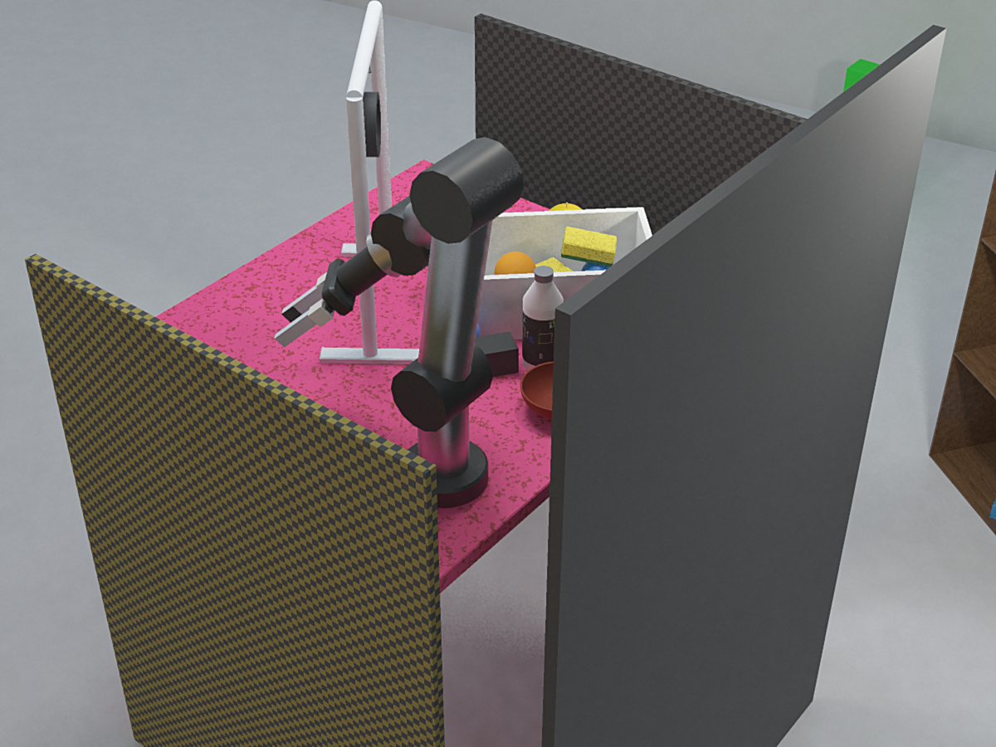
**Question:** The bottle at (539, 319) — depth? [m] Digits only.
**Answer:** 2.25

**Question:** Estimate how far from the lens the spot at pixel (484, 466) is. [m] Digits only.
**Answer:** 2.08

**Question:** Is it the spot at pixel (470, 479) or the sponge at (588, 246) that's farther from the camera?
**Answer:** sponge at (588, 246)

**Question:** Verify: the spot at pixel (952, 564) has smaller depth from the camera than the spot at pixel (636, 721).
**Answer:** no

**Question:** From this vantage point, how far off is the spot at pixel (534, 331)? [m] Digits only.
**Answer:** 2.26

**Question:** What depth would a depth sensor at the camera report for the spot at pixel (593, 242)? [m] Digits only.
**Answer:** 2.43

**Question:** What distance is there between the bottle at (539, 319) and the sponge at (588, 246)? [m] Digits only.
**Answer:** 0.23

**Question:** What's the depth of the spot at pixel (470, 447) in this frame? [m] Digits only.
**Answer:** 2.11

